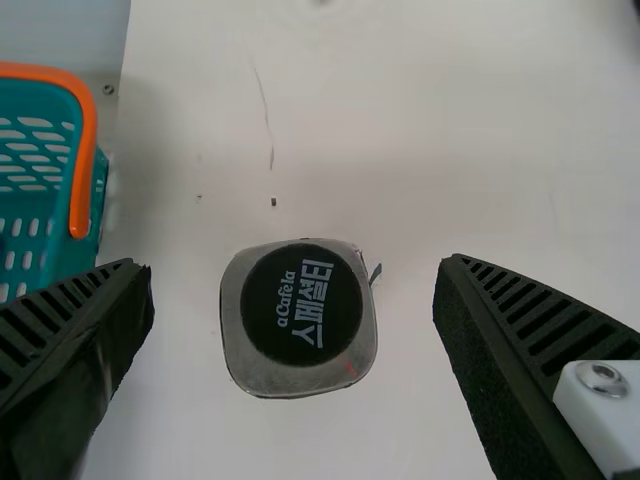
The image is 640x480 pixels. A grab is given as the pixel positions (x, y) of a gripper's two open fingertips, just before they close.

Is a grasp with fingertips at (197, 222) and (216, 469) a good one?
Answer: No

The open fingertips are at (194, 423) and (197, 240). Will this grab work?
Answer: No

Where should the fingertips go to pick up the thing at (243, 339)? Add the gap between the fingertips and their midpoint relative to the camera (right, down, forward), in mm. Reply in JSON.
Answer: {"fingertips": [[192, 338], [393, 311]], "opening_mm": 73, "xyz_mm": [-9, 33, 141]}

